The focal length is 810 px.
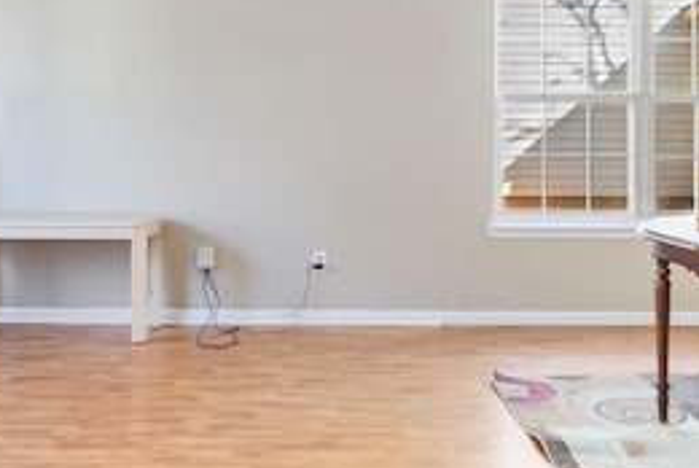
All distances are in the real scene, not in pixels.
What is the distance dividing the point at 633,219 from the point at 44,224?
3.28m

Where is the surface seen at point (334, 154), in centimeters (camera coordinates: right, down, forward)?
(-9, -47, 463)

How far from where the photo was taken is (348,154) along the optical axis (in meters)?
4.63

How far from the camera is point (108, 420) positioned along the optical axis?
3.16 m

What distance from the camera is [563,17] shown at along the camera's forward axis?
464 cm

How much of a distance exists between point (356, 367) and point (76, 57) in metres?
2.39

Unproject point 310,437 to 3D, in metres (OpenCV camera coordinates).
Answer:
(-0.14, 0.72, 3.01)

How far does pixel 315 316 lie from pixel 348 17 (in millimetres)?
1732

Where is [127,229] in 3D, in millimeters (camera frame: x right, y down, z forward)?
(-1148, -35, 4182)

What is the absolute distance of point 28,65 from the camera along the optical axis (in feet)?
15.0

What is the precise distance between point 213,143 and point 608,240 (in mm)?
2348

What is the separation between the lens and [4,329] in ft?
15.0

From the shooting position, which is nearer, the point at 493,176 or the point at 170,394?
the point at 170,394

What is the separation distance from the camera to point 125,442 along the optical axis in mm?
2953

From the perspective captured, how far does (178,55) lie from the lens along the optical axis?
4.56m

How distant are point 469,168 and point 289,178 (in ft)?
3.42

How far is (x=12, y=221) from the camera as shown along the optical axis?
13.8 feet

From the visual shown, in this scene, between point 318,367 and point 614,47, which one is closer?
point 318,367

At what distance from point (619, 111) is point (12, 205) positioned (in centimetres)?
358

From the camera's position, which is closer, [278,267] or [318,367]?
[318,367]

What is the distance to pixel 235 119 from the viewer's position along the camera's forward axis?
15.1ft
